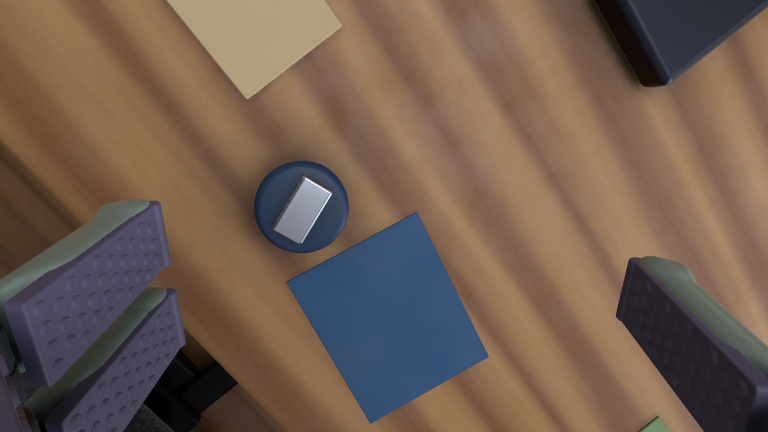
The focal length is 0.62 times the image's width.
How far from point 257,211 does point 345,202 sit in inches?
1.59

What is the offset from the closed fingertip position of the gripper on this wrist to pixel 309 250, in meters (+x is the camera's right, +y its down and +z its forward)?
(-0.038, -0.001, 0.097)

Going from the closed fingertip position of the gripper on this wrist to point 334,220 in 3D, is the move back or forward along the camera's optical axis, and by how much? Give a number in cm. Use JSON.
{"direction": "forward", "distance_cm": 9.6}

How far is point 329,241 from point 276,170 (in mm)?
41

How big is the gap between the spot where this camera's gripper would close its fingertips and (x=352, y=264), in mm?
133

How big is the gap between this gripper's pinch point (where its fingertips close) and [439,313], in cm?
15.3

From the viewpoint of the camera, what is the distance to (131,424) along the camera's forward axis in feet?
1.761

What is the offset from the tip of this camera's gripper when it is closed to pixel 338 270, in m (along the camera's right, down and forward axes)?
(-0.028, 0.012, 0.131)

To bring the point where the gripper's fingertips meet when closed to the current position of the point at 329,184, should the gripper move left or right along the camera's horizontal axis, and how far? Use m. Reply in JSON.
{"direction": "left", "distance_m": 0.028}

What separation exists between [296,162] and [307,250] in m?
0.041

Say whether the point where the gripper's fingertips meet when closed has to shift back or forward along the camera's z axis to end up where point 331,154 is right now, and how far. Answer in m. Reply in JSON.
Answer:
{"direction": "forward", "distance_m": 0.120}

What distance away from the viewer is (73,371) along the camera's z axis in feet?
0.335

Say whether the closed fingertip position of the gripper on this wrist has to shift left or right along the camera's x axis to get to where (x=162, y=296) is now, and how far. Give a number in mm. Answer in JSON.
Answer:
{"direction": "left", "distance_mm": 62}

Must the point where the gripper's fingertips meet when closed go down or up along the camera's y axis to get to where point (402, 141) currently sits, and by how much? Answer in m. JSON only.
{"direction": "up", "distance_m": 0.057}

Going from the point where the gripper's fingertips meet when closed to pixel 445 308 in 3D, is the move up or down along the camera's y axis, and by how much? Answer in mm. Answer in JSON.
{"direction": "down", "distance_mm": 35}

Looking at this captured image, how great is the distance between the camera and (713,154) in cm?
28.9

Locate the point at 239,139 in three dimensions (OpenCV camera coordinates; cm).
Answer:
(-7.2, -3.8, 24.2)

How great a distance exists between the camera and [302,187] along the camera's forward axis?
0.716 ft

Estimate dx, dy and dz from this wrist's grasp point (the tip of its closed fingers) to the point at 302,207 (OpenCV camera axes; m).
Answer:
(-0.040, -0.021, 0.088)

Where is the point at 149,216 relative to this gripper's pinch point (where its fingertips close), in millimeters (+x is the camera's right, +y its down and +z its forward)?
(-61, -17, -12)
